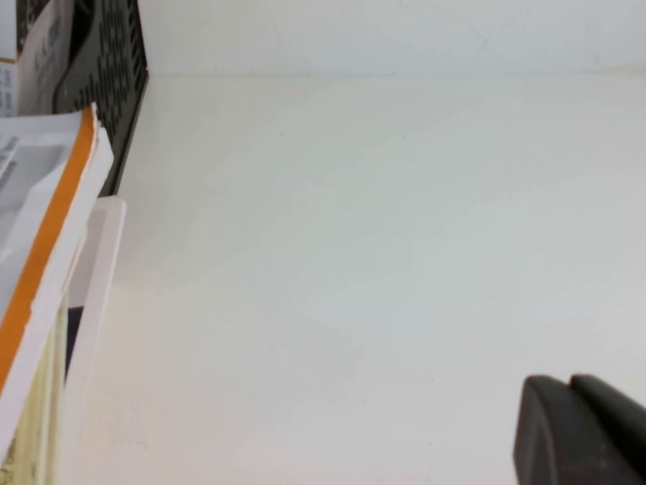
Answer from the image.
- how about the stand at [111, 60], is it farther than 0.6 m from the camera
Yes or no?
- no
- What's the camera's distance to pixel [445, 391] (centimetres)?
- ~31.1 cm
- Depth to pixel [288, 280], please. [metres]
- ~0.367 m
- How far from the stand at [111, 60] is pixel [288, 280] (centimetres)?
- ~20.7 cm
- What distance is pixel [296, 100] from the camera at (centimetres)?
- ~54.1 cm
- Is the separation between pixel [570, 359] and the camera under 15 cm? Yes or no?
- no
